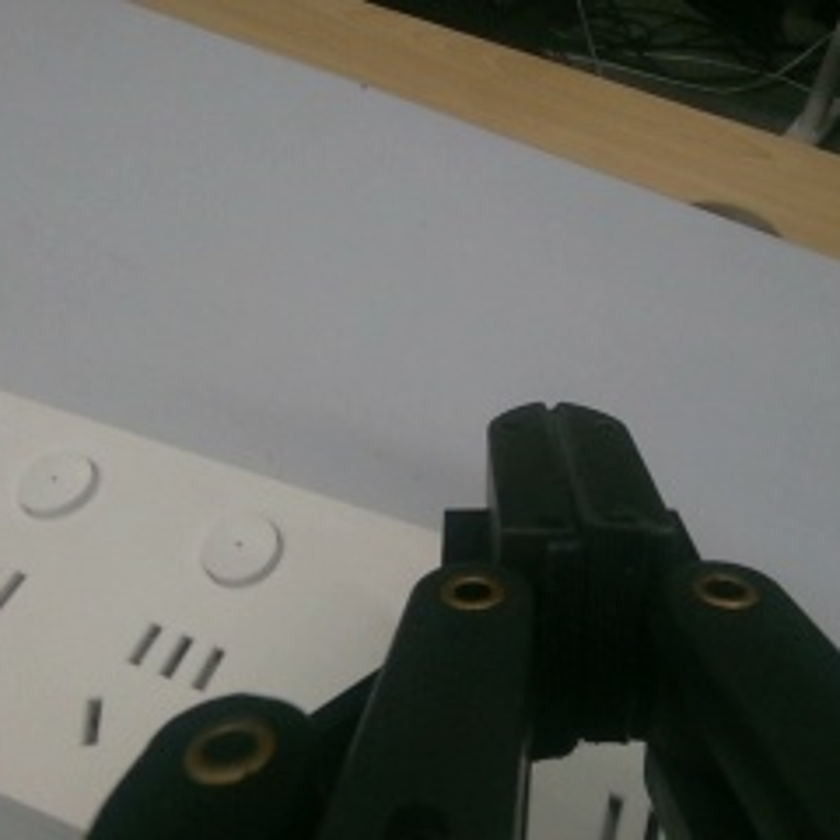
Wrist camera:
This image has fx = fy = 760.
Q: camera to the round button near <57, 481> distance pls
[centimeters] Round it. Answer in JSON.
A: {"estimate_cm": 15}
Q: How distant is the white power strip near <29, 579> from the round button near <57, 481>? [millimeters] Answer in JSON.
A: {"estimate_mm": 20}
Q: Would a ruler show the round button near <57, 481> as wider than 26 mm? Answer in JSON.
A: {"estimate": false}
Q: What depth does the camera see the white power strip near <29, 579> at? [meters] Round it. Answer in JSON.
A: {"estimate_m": 0.14}
